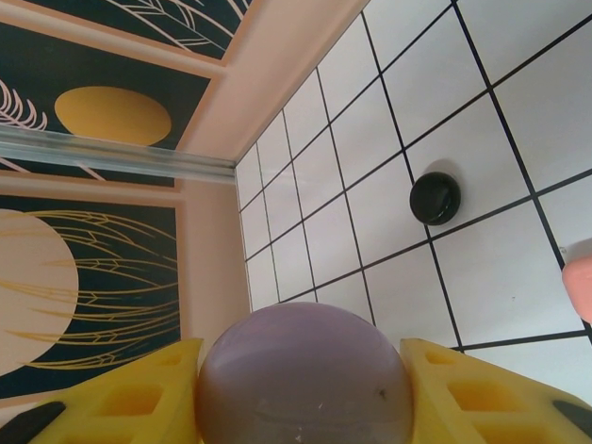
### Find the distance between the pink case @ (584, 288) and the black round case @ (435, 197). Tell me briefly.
Best guess: 13.1cm.

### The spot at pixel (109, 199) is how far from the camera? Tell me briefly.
Around 68.3cm.

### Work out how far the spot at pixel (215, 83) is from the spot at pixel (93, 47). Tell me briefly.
approx 17.3cm

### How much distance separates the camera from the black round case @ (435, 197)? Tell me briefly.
It's roughly 33.0cm from the lens.

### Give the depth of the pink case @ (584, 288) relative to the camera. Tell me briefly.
Around 23.1cm.

